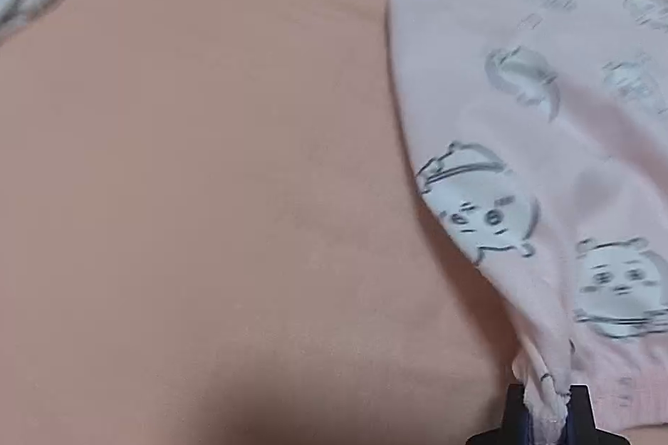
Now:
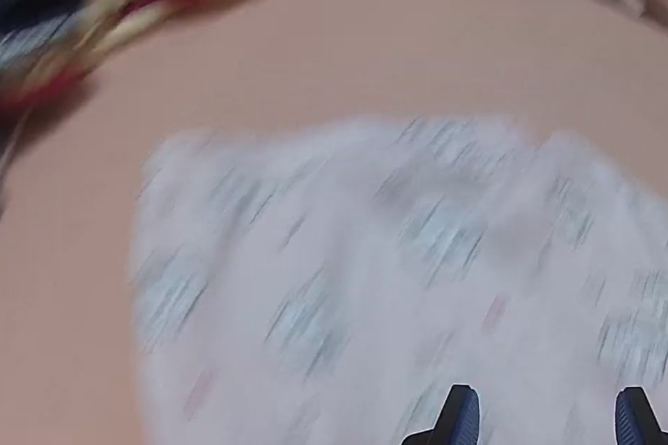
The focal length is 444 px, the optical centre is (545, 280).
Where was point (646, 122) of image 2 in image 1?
out of view
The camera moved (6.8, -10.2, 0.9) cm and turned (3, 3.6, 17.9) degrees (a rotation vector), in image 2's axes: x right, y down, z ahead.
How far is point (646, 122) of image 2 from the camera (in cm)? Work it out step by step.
In image 1: out of view, so can't triangulate
Depth by eye ≈ 42.7 cm
